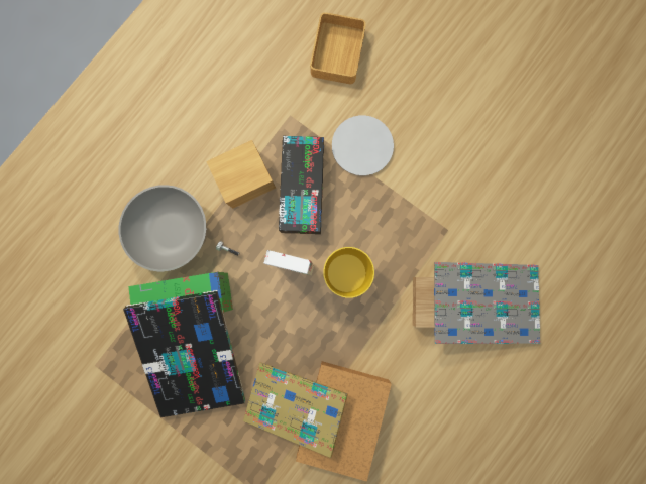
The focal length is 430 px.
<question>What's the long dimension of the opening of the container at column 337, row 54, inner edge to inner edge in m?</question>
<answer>0.090m</answer>
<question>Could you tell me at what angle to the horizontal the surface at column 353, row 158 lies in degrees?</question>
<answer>0 deg</answer>
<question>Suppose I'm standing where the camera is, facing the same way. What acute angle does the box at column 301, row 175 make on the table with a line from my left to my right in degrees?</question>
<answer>88 deg</answer>
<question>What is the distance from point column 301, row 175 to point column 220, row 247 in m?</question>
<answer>0.161m</answer>
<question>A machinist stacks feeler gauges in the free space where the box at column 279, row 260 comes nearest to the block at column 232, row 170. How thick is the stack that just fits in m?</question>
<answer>0.099m</answer>
